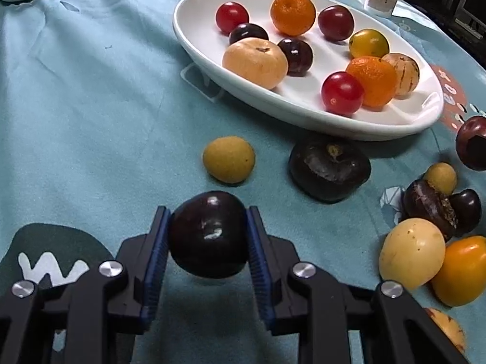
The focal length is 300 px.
Looking at the gripper camera image, is the small yellow-green fruit at pixel (229,158) narrower than 45 mm? yes
The dark purple plum doesn't move. Which way, right or left, does the pale yellow fruit at pixel (412,252) need to travel in the image to reach it? left
The dark mangosteen is where the dark purple plum has to end up. Which way does it move, left or right? right
Destination is the small yellow-green fruit at pixel (229,158). Moving the dark purple plum there: closer to the camera or farther from the camera? farther
is the dark purple plum down or up from the small yellow-green fruit at pixel (229,158) in the frame down
To end up at the small yellow-green fruit at pixel (229,158), should the pale yellow fruit at pixel (412,252) be nudged left or right? left
